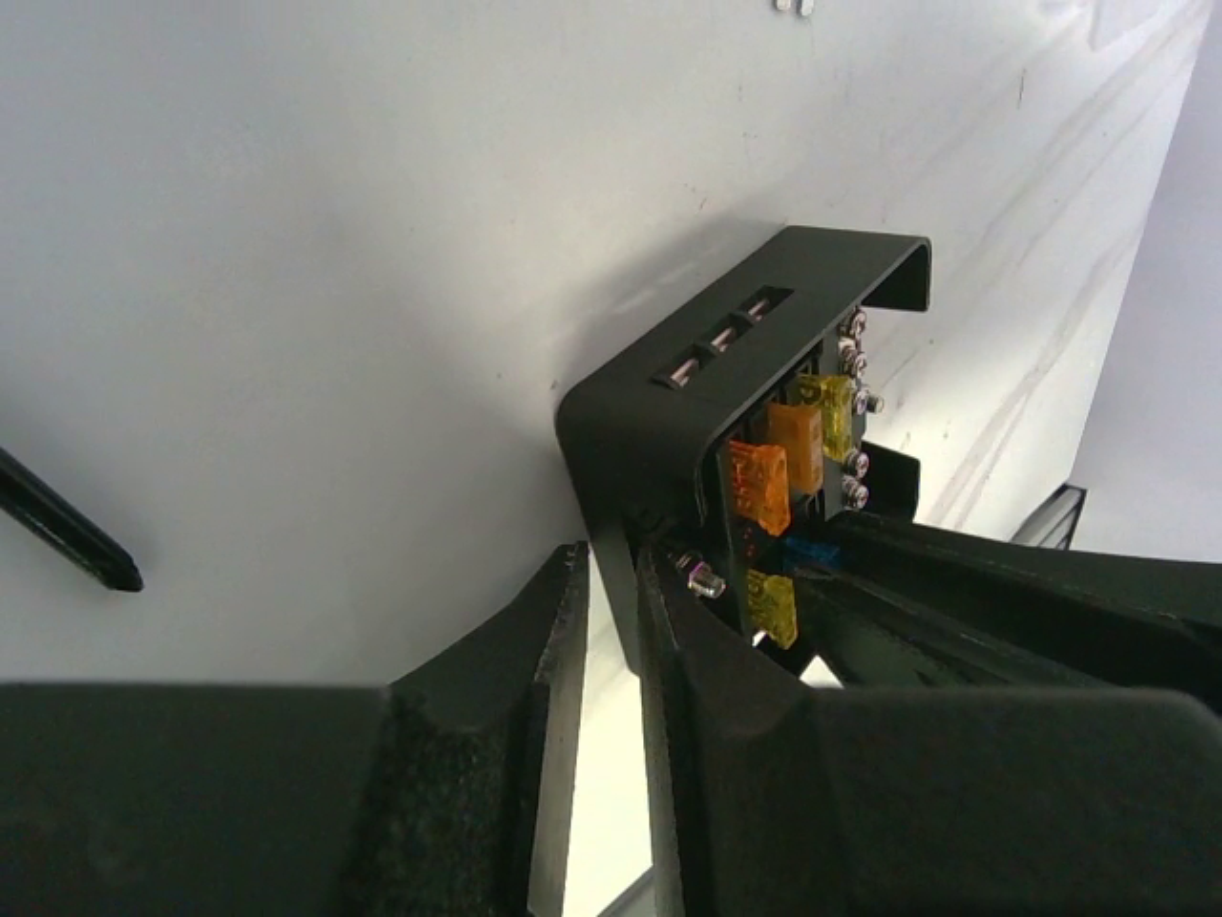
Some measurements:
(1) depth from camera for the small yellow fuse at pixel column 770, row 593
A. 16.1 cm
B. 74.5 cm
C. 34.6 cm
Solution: A
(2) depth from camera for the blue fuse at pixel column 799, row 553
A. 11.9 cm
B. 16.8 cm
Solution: B
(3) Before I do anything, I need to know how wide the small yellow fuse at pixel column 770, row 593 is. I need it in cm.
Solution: 1.1 cm
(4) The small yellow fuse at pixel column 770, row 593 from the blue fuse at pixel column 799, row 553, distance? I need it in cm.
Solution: 1.3 cm
